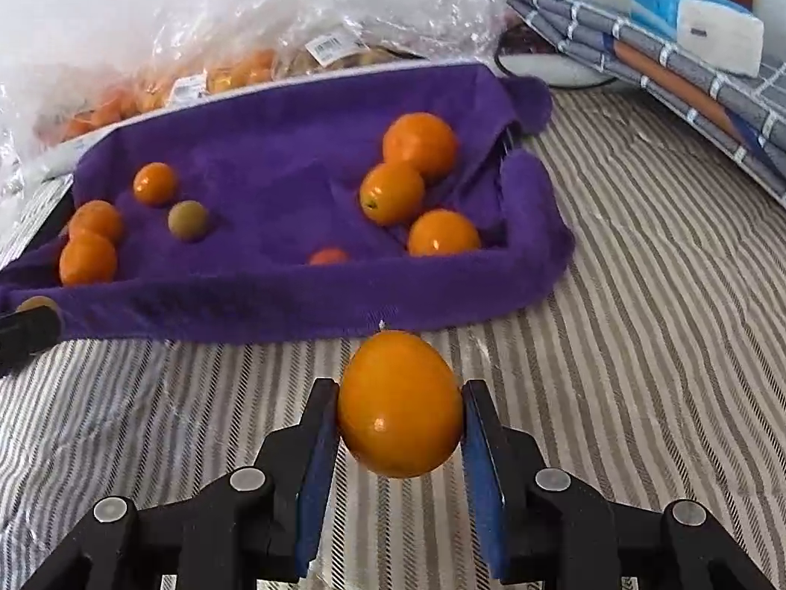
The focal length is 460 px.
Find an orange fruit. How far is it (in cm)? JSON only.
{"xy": [400, 419], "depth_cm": 10.1}
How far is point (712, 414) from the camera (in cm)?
14.8
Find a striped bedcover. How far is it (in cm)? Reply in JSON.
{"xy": [757, 372], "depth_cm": 15.5}
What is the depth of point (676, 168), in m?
0.257
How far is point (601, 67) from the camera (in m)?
0.300
